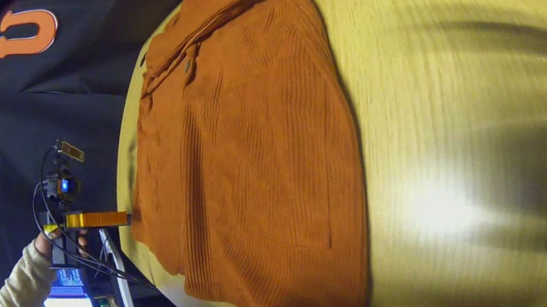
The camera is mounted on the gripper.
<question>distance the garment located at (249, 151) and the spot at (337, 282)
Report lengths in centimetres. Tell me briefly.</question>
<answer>About 12.8 cm apart.</answer>
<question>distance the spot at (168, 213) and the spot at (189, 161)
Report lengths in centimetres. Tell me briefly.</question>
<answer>About 10.8 cm apart.</answer>
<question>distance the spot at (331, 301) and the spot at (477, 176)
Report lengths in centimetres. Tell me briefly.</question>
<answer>About 12.0 cm apart.</answer>
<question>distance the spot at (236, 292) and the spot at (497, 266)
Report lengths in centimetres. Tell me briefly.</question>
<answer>About 21.0 cm apart.</answer>
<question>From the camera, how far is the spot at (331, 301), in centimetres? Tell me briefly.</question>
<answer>Estimated at 13.3 cm.</answer>
